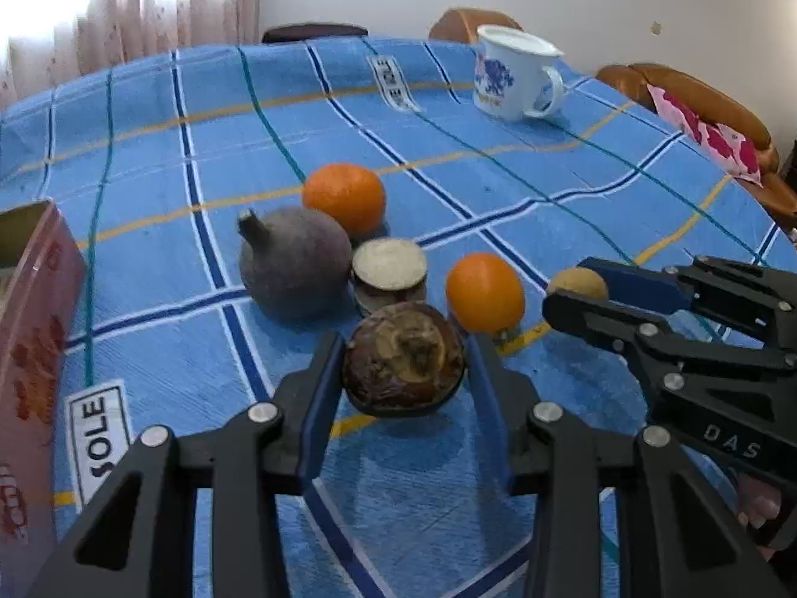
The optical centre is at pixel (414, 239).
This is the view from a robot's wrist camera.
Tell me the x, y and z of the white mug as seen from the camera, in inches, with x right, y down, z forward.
(4.6, -7.6, 14.4)

